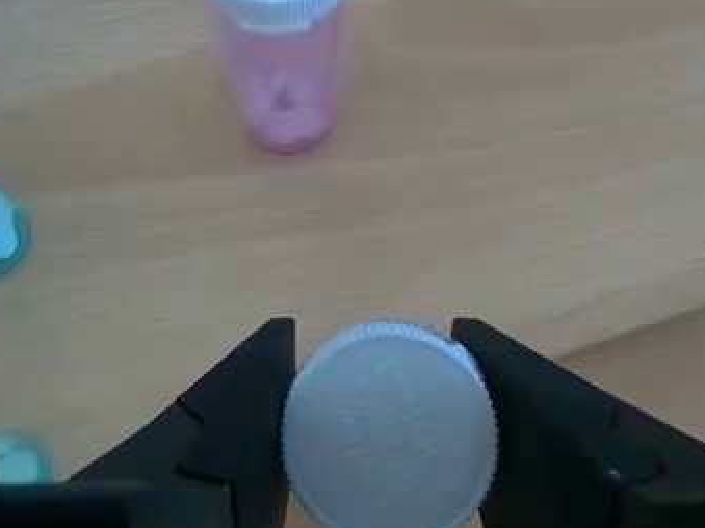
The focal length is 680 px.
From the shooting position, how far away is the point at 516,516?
78 mm

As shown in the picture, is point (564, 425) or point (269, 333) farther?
point (269, 333)

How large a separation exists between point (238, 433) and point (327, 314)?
89 mm

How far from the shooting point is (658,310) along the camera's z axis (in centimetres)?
16.2

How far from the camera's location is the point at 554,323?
0.523 feet

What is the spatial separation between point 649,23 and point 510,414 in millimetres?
143

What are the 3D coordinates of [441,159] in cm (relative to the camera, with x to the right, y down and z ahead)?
(2.2, -2.6, 16.8)

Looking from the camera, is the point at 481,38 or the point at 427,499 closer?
the point at 427,499

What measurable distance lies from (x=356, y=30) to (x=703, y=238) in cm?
10.0

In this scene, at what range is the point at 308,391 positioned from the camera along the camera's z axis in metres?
0.08

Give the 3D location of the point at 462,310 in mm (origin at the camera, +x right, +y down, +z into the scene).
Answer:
(25, 11, 159)

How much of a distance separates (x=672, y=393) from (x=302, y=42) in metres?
0.15

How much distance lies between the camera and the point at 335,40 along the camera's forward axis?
12.8 cm

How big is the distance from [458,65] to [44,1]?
0.366 ft

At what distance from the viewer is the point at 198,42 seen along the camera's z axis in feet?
0.56

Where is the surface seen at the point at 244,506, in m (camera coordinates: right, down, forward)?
(-0.011, 0.024, 0.066)

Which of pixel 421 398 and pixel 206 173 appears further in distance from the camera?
pixel 206 173

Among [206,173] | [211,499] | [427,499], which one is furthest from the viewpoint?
[206,173]

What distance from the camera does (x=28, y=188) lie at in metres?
0.16

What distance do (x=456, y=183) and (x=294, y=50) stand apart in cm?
6.2

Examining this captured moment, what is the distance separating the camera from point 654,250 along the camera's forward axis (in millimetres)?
165

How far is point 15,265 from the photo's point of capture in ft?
0.51

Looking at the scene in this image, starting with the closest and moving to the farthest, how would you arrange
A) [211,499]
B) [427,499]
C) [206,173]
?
1. [211,499]
2. [427,499]
3. [206,173]
